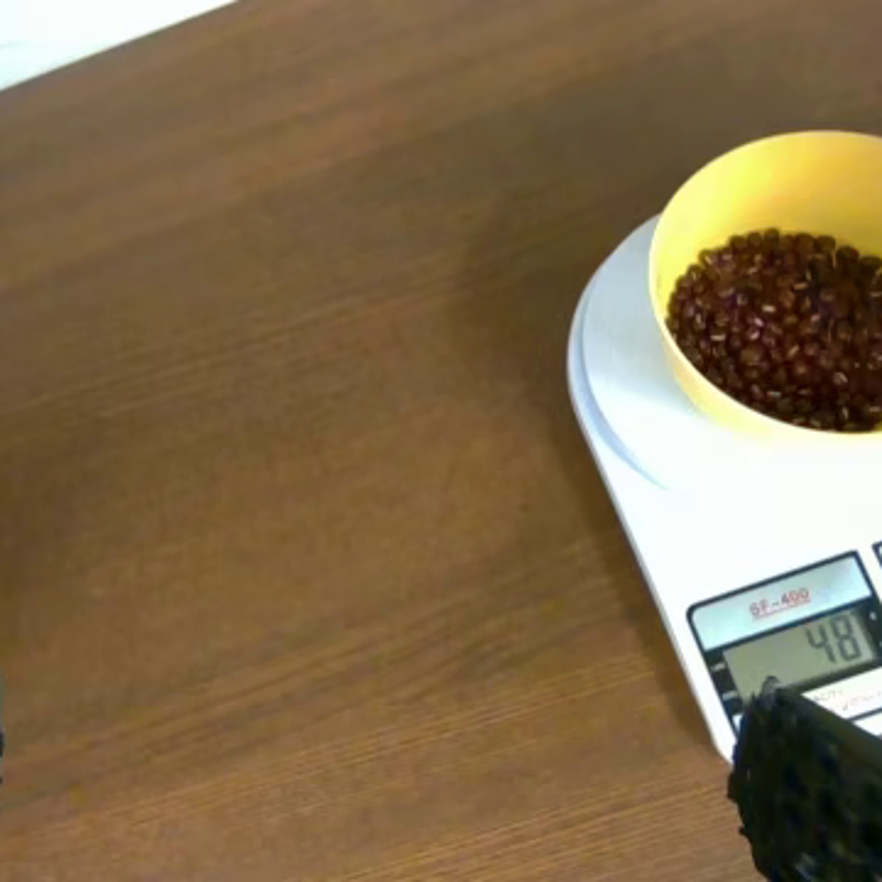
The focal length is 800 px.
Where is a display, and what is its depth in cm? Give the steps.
Position in the image: (812, 650)
Edge pixels: (732, 676), (865, 633)
Apparent span = sqrt((865 - 732)^2 + (676 - 633)^2) = 140 px
Actual span ≈ 5.1 cm
Distance = focal length * actual span / apparent span = 800 * 5.1 / 140 = 29.1 cm
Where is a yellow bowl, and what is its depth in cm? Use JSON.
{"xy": [846, 184], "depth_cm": 29.8}
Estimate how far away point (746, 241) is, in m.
0.320
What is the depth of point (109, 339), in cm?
41.7
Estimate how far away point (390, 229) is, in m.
0.411
